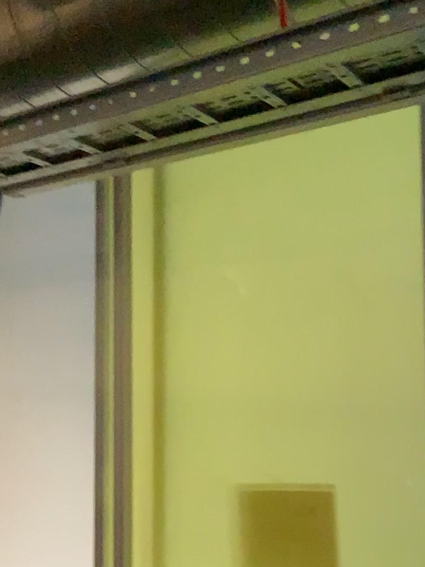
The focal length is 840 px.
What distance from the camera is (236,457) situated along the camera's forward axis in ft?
7.28

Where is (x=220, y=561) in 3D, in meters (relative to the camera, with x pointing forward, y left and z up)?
(2.21, -0.02, -0.74)

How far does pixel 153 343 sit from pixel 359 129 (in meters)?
0.82

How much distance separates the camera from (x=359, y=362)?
2.07 meters

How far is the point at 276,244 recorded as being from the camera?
7.36 feet

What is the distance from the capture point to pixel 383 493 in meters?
1.99

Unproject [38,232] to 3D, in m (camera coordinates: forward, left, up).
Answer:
(3.72, 0.77, 0.23)

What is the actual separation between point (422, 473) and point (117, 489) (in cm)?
91

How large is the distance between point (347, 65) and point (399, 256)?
0.69 metres

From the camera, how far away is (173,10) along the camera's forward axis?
1742 millimetres

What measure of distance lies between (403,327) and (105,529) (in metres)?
1.05

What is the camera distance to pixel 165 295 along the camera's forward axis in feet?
7.95

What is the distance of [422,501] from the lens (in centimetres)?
191

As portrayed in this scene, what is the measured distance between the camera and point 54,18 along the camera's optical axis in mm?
1864

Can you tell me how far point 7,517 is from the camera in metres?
3.53

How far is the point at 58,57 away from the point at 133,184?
608mm

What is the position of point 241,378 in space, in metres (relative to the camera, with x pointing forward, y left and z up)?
(2.25, -0.08, -0.26)
